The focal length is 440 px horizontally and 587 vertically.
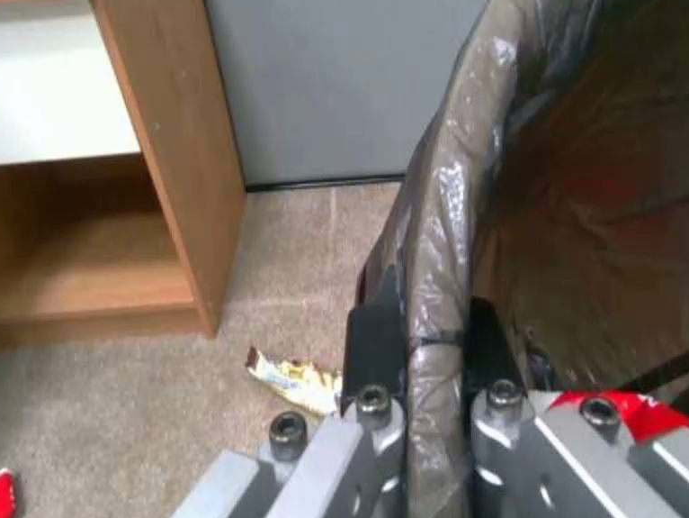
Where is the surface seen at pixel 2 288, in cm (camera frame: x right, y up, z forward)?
(-63.1, -4.2, 85.4)

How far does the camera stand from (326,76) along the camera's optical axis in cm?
91.5

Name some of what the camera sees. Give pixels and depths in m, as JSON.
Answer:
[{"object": "yellow wrapper", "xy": [292, 377], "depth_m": 0.721}]

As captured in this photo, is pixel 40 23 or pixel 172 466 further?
pixel 172 466

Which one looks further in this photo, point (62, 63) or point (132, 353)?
point (132, 353)

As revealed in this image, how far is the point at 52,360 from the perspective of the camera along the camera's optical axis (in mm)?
827

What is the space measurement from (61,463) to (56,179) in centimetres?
50.9

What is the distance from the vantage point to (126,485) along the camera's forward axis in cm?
68.1

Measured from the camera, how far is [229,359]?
31.10 inches

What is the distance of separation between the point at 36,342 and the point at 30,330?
25 mm

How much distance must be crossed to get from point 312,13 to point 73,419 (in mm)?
680

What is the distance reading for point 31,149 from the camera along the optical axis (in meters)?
0.630

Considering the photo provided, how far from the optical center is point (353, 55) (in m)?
0.888

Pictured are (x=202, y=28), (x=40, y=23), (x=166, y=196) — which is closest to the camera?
(x=40, y=23)

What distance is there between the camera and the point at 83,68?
1.845 ft

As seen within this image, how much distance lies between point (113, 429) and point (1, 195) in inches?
16.57

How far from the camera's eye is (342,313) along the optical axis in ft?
2.670

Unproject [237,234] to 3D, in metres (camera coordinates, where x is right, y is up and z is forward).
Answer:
(-0.226, 0.038, 0.953)
